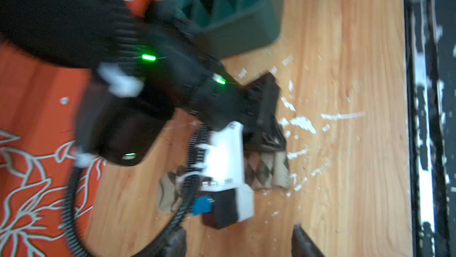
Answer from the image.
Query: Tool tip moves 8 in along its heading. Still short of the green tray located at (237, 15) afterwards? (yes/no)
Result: yes
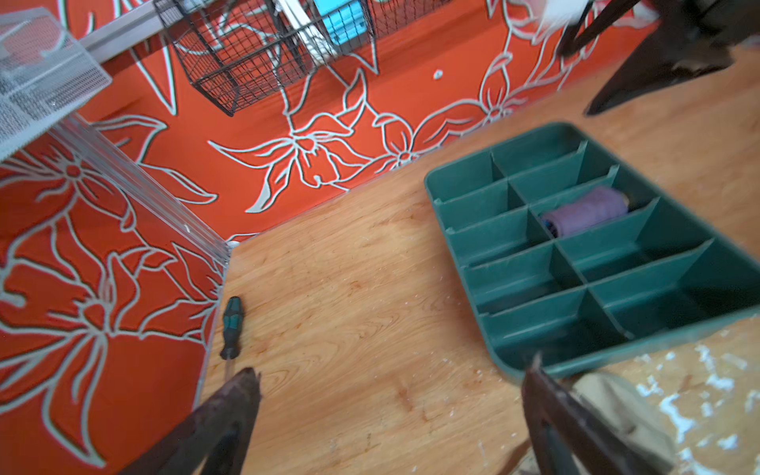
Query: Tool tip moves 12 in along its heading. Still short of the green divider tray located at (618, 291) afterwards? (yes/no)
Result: no
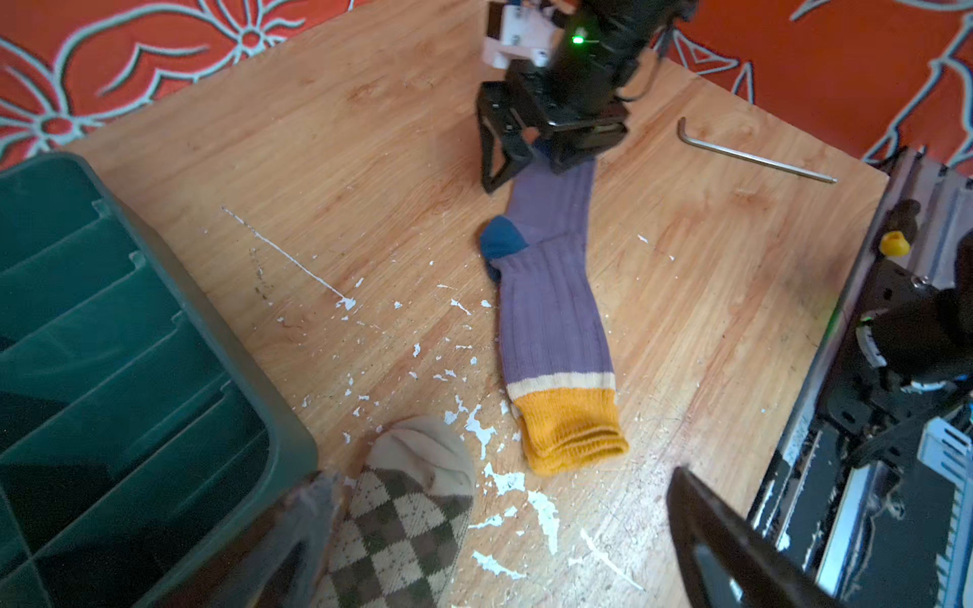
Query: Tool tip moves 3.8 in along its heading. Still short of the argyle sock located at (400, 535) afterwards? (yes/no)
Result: no
